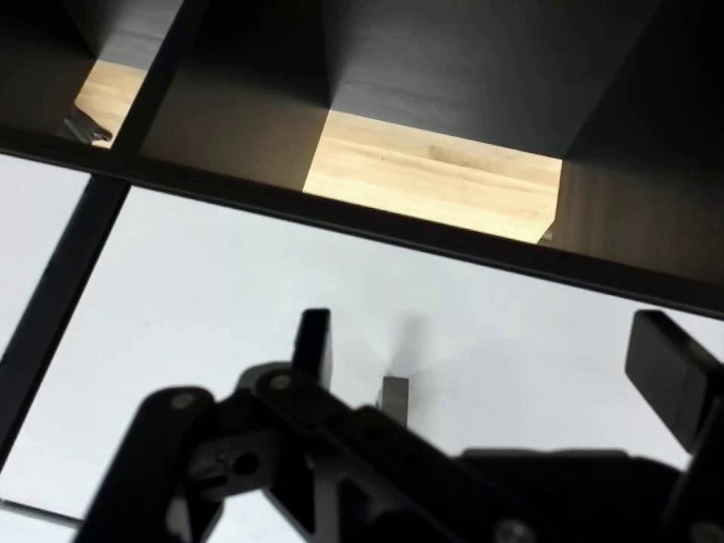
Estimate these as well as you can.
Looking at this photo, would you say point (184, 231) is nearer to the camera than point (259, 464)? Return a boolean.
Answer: False
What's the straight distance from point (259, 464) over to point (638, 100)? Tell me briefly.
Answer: Just about 0.545 meters.
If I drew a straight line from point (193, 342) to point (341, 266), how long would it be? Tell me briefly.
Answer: Somewhere around 0.084 meters.
